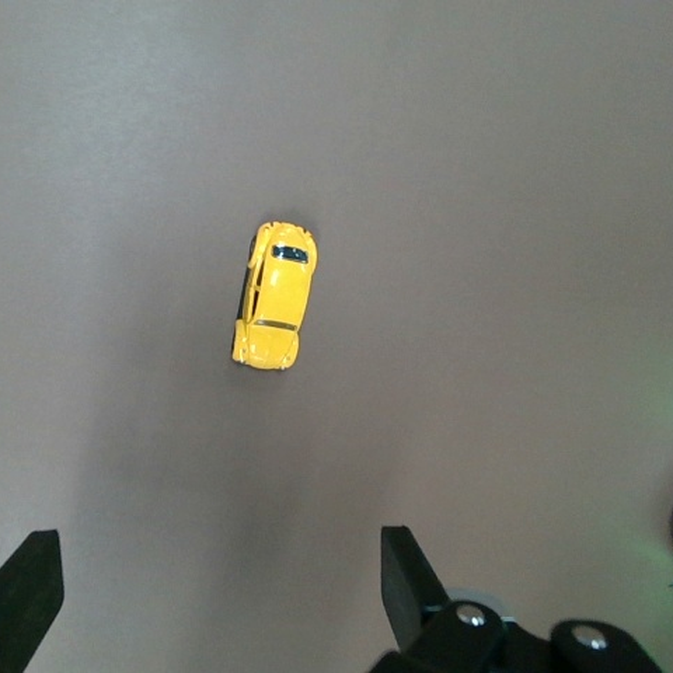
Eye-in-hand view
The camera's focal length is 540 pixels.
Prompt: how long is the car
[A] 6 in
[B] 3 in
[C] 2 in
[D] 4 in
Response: [D]

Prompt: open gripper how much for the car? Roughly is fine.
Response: 2 in

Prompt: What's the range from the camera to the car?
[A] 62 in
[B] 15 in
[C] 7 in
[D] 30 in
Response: [B]

